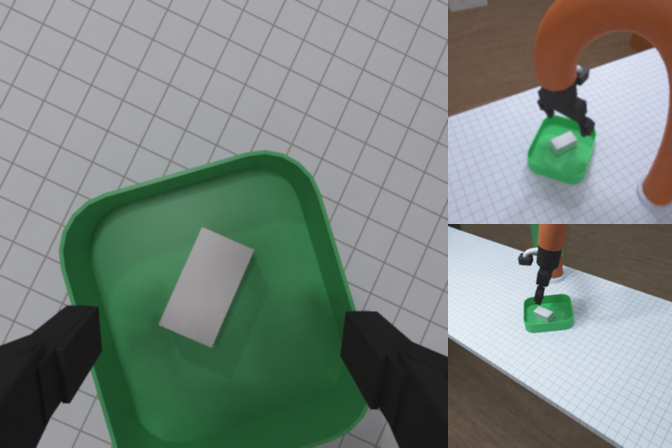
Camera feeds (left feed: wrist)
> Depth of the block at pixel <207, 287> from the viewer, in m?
About 0.182 m
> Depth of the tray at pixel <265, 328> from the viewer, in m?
About 0.209 m
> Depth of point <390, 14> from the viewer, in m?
About 0.221 m
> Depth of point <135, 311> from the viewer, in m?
About 0.205 m
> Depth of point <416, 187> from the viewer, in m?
About 0.219 m
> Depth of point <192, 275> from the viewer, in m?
About 0.182 m
